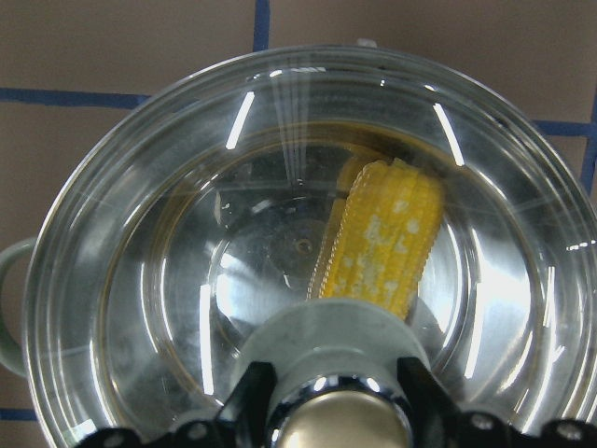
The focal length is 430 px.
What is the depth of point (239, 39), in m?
0.288
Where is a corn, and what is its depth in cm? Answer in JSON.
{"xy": [390, 221], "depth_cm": 21.7}
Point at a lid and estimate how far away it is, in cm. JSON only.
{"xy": [183, 232], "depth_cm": 25.3}
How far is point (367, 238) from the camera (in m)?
0.222
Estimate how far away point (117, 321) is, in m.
0.211
